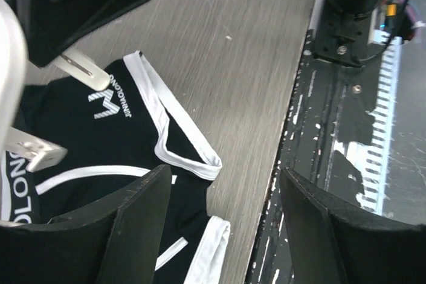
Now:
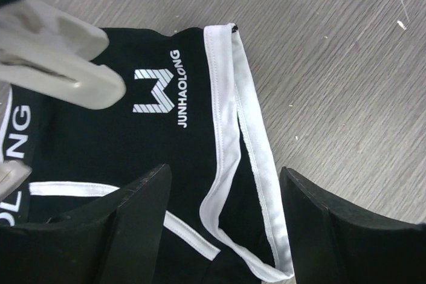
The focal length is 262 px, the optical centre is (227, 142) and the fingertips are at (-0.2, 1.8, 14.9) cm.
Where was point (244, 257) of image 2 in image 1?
[186, 165]
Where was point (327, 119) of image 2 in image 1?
[208, 95]
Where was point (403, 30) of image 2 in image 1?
[230, 40]
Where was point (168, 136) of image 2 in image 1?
[122, 125]
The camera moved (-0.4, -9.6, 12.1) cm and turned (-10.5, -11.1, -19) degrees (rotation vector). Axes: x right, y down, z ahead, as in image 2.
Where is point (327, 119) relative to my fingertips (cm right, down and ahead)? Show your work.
Match in image 1: (208, 95)
Lens distortion: small
Without the rotation = (208, 95) rotated by (10.5, 11.1, 19) degrees = (284, 48)
Parallax in y = 48 - 119 = -71 px
Pixels from centre = 48 - 142 = -94 px
Depth = (focal length * move down - pixels from centre * move ahead) / parallax = (262 * (-9.6) - (-94) * 12.1) / (-71) = (-2515.2 - (-1137.4)) / (-71) = -1377.8 / (-71) = 19.4 cm
Right of the camera = (x - centre x) * depth / focal length = (327 - 227) * 19.4 / 262 = 7.4 cm
Down from the camera = (y - centre y) * depth / focal length = (119 - 142) * 19.4 / 262 = -1.7 cm
Offset = (right, down, depth) - fingertips = (7.4, -1.7, 19.4) - (-0.2, 1.8, 14.9) = (7.6, -3.5, 4.5) cm
Would the fingertips close on that exact spot? no
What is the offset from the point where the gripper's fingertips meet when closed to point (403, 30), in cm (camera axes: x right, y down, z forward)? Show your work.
Match in image 1: (230, 40)
Lens distortion: small
Without the rotation = (230, 40) rotated by (10.5, 11.1, 19) degrees = (330, -8)
Parallax in x = 330 - 403 = -73 px
Pixels from centre = 330 - 227 = 103 px
Depth = (focal length * move right - pixels from centre * move ahead) / parallax = (262 * (-0.4) - 103 * 12.1) / (-73) = (-104.8 - 1246.3) / (-73) = -1351.1 / (-73) = 18.5 cm
Right of the camera ~ 12.6 cm
Down from the camera ~ -8.1 cm
Offset = (right, down, depth) - fingertips = (12.6, -8.1, 18.5) - (-0.2, 1.8, 14.9) = (12.8, -9.9, 3.6) cm
Would the fingertips close on that exact spot? no
